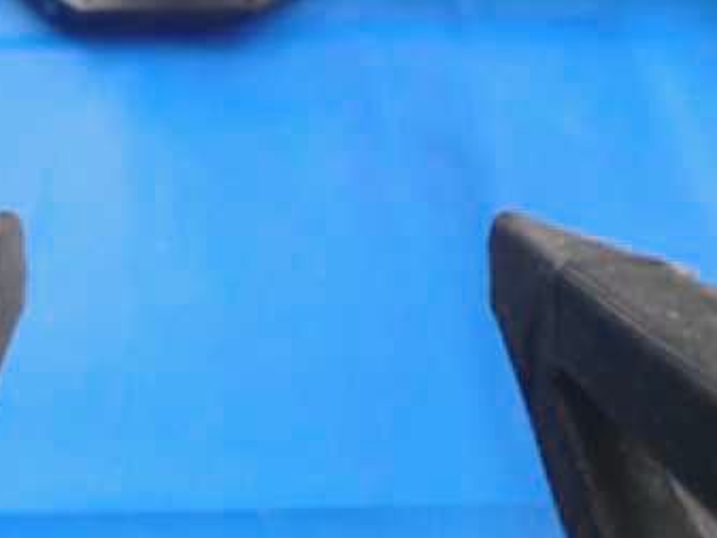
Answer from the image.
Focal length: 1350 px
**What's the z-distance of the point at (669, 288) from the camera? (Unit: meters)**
The point at (669, 288) sits about 0.129 m away.

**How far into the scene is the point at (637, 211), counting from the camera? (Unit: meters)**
0.605 m, roughly.

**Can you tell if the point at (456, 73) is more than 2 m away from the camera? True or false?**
false

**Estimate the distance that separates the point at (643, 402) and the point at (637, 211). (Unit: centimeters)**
Approximately 50.1 cm.

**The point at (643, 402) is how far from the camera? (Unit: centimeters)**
It's roughly 11.5 cm from the lens.

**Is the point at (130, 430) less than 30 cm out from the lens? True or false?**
false

